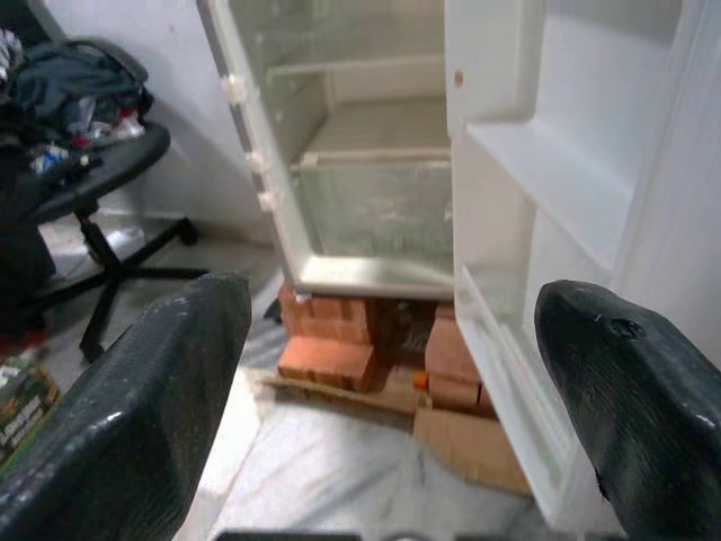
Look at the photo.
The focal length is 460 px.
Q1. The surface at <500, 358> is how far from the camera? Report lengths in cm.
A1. Roughly 64.3 centimetres.

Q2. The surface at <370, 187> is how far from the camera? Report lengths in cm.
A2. Roughly 86.1 centimetres.

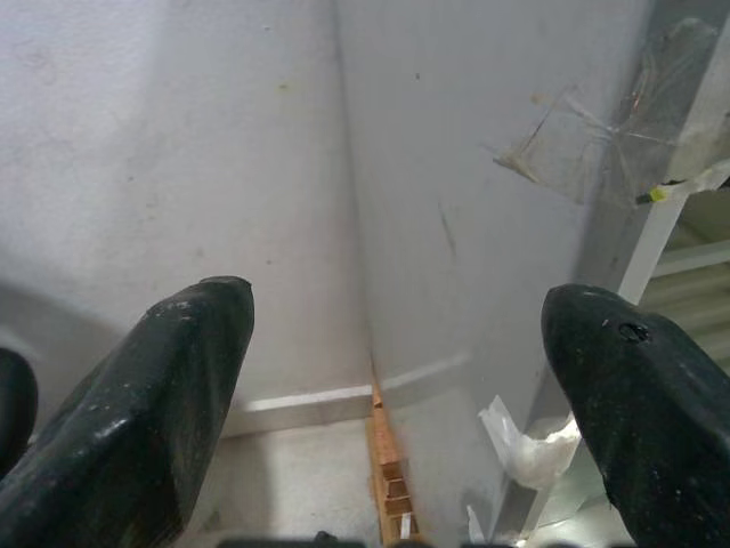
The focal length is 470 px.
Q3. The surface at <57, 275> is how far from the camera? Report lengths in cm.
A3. Roughly 64.1 centimetres.

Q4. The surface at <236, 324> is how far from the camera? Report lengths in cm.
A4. Roughly 9.3 centimetres.

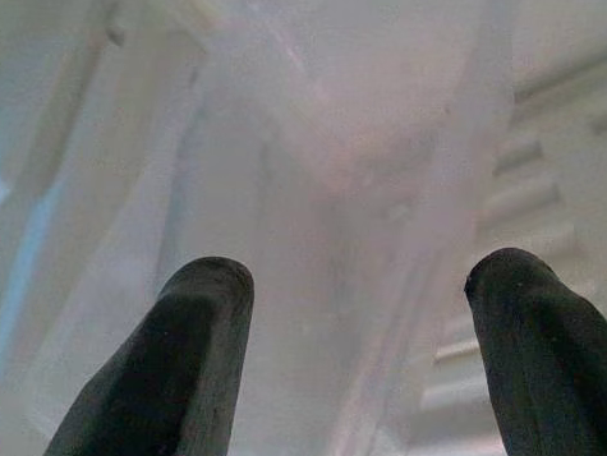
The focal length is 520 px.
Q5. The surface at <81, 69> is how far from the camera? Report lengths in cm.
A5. Roughly 22.7 centimetres.

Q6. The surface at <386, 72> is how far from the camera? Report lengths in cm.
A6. Roughly 32.5 centimetres.

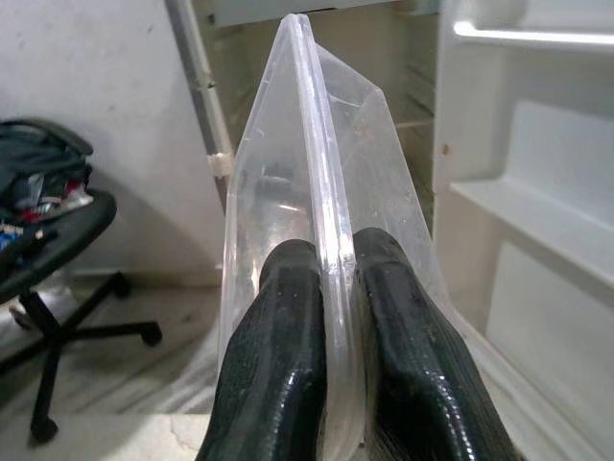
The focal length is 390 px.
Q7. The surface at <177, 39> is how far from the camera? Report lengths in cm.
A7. Roughly 57.0 centimetres.

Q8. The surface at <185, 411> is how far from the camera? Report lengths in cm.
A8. Roughly 96.6 centimetres.

